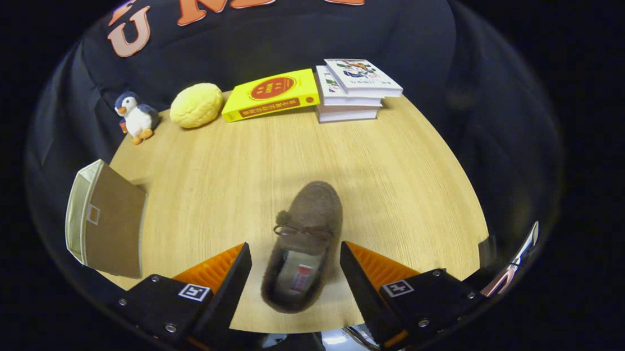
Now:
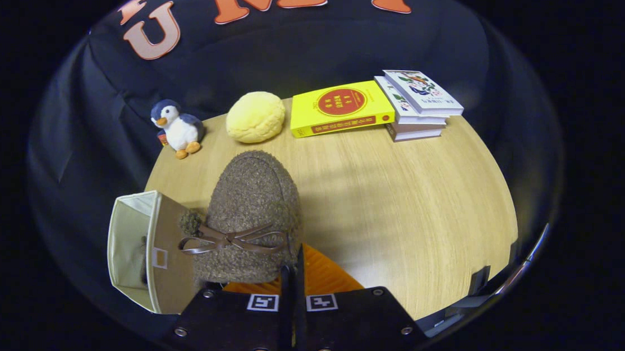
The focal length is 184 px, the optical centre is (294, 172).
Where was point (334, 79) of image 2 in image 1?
[278, 70]
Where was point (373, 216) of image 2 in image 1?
[279, 193]
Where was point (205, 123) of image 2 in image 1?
[161, 113]
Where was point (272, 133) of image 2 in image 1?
[207, 118]
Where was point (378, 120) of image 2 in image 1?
[302, 102]
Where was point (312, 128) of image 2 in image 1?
[240, 112]
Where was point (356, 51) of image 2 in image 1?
[301, 43]
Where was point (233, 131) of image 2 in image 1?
[173, 116]
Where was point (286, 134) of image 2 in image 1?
[221, 120]
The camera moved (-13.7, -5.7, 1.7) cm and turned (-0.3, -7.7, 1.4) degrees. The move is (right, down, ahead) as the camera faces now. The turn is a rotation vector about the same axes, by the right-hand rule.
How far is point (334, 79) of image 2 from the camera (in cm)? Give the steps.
Same point in image 1: (278, 70)
Lens distortion: too large to triangulate
Depth: about 60.7 cm
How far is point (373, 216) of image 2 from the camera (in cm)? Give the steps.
Same point in image 1: (279, 193)
Lens distortion: too large to triangulate
Depth: about 32.8 cm
